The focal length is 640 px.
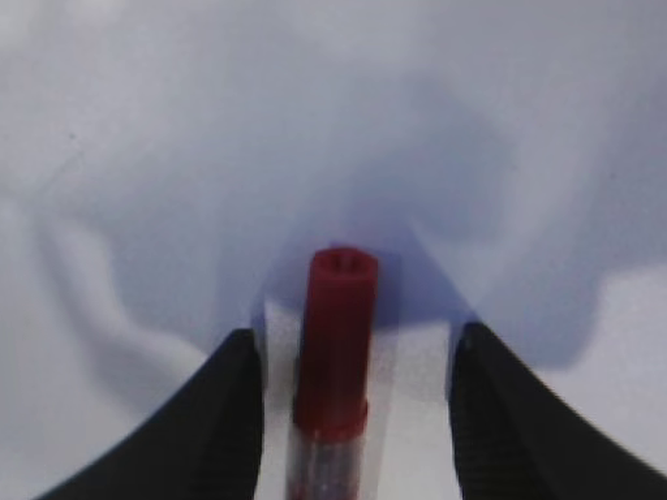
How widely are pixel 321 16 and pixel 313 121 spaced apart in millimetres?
17

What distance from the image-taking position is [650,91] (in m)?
0.095

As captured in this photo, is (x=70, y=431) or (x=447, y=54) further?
(x=70, y=431)

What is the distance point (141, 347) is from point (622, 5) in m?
0.106

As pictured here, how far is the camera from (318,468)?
120 millimetres

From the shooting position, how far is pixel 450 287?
115 mm

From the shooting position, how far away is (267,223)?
115mm

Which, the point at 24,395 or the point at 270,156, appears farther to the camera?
the point at 24,395

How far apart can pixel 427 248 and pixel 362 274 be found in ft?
0.044

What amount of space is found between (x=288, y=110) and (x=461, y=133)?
0.094 feet

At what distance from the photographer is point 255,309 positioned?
123 mm

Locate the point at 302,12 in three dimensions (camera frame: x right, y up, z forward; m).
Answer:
(-0.005, 0.037, 0.097)

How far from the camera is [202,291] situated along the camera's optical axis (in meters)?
0.124

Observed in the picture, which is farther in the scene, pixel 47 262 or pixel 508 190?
pixel 47 262

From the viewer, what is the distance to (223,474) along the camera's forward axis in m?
0.092

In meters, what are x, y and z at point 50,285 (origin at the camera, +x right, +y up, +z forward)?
(-0.055, -0.007, 0.129)

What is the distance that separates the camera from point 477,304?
116 mm

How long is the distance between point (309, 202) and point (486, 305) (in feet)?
0.122

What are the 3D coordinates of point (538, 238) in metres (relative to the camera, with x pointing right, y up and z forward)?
(0.035, 0.002, 0.108)

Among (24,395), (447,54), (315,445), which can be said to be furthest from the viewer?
(24,395)

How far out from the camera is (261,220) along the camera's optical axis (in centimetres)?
11.5

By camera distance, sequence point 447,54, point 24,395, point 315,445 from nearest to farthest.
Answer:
point 447,54 → point 315,445 → point 24,395

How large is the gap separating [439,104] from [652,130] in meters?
0.033
